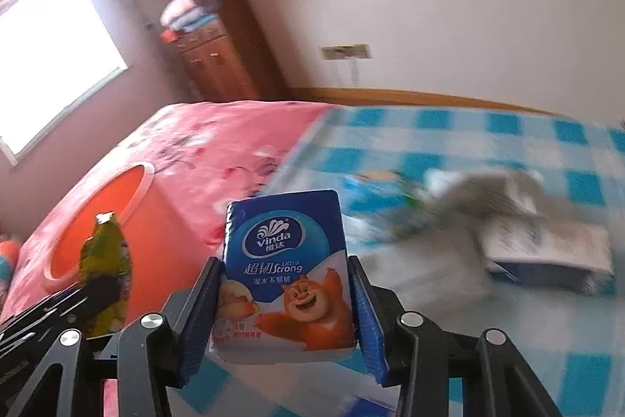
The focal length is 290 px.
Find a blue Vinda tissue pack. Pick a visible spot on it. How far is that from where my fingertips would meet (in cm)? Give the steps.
Where the fingertips would meet: at (289, 271), depth ≈ 12.9 cm
Blue Vinda tissue pack: at (287, 275), depth ≈ 10.7 cm
Forward = object depth - fingertip depth = 10.7 - 12.9 = -2.2 cm
Right of the fingertips ≈ -0.1 cm
Down from the fingertips ≈ -0.5 cm
Total distance = √(forward² + right² + down²) = √((-2.2)² + (-0.1)² + (-0.5)²) = 2.3 cm
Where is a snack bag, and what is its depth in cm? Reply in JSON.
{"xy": [106, 256], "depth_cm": 14.9}
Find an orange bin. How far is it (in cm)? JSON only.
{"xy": [165, 240], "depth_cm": 31.9}
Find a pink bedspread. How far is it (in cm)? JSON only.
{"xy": [208, 161], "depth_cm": 83.9}
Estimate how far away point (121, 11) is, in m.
2.068
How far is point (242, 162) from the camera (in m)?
0.753
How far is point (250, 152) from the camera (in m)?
0.776
